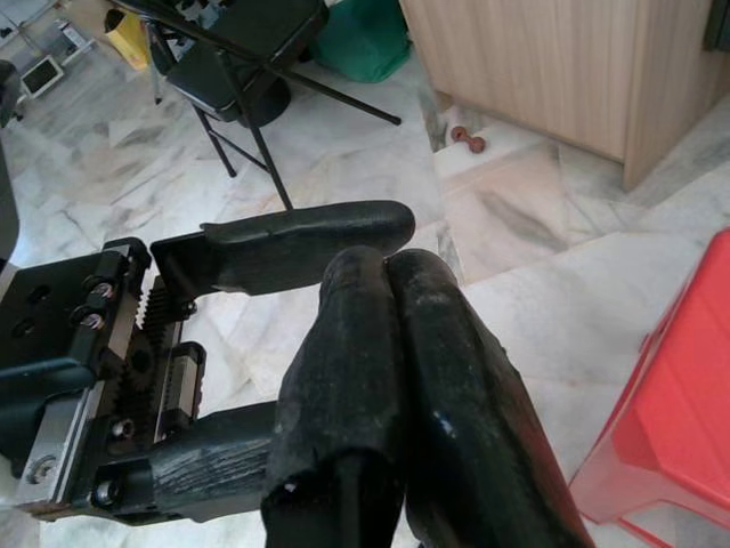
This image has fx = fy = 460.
Which is closest to the camera between point (572, 283) and point (480, 206)?
(a) point (572, 283)
(b) point (480, 206)
a
Ranking point (438, 277) and point (234, 227) by distance from the camera, which comes out farther?
(a) point (438, 277)
(b) point (234, 227)
b
Point (185, 349) and point (30, 459): which is further from the camera?
(a) point (185, 349)
(b) point (30, 459)
a
